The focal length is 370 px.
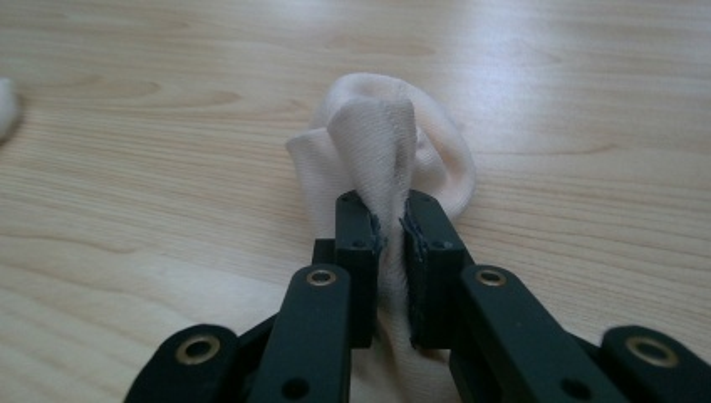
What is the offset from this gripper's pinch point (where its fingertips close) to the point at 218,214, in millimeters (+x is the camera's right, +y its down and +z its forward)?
(-65, -1, 39)

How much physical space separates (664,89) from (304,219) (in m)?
0.188

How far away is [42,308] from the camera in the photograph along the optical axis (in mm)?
132

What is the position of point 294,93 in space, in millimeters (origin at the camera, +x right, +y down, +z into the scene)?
(-32, -58, 195)

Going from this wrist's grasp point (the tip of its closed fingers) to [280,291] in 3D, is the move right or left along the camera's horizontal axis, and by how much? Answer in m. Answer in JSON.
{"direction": "left", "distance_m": 0.035}

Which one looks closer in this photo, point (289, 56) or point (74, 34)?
point (289, 56)

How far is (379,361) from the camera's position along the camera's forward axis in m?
0.094

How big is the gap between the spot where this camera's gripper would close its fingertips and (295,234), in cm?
4.5

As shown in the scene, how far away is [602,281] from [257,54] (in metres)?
0.207

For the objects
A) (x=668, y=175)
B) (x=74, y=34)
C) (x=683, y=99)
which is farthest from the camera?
(x=74, y=34)

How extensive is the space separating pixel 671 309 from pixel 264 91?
196mm

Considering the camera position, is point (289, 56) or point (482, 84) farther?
point (289, 56)

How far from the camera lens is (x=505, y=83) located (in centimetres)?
18.9

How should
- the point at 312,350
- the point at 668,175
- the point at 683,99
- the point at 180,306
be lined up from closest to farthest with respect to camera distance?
1. the point at 312,350
2. the point at 180,306
3. the point at 668,175
4. the point at 683,99

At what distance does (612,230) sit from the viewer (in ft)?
0.447

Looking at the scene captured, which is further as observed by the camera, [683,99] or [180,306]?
[683,99]

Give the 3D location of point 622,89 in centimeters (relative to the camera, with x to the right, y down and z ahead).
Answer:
(13.4, -5.6, 18.1)

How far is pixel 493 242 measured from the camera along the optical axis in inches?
5.37

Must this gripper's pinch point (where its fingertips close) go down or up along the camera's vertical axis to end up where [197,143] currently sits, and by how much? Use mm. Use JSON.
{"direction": "up", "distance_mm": 35}

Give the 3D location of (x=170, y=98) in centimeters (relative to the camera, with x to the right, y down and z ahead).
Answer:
(-10.1, -5.6, 19.9)

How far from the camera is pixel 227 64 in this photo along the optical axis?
214 millimetres

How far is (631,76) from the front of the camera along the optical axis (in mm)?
187

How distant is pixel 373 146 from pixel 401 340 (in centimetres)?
4.8

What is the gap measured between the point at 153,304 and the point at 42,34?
0.239 metres

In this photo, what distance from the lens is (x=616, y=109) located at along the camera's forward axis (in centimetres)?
17.3

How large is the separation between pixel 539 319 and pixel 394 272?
0.117 feet

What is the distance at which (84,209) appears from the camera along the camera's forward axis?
0.157m
